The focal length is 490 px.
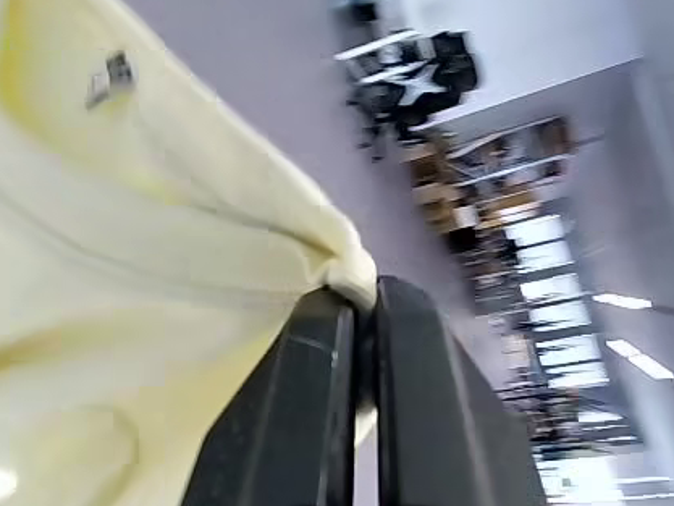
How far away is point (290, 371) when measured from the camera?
6.8 centimetres

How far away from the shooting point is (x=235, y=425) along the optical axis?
0.063 meters

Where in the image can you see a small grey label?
(105, 83)

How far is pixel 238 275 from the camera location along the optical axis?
0.103m

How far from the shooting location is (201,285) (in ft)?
0.358

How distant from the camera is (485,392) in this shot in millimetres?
66

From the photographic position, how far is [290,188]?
90mm
